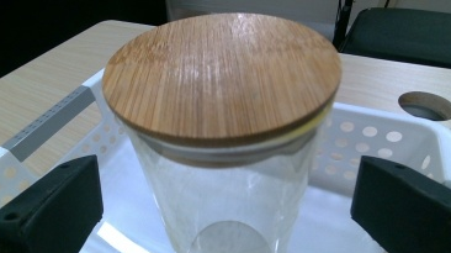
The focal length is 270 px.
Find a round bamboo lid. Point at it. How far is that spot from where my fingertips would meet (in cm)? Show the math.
Where the fingertips would meet: pixel (222, 163), depth ≈ 11.2 cm
Round bamboo lid: pixel (222, 79), depth ≈ 6.9 cm
Forward = object depth - fingertip depth = 6.9 - 11.2 = -4.3 cm
Right of the fingertips ≈ -0.3 cm
Down from the fingertips ≈ -2.4 cm
Total distance = √(forward² + right² + down²) = √((-4.3)² + (-0.3)² + (-2.4)²) = 4.9 cm
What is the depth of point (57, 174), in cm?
7.6
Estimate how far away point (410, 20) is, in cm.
84.3
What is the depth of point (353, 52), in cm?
79.9
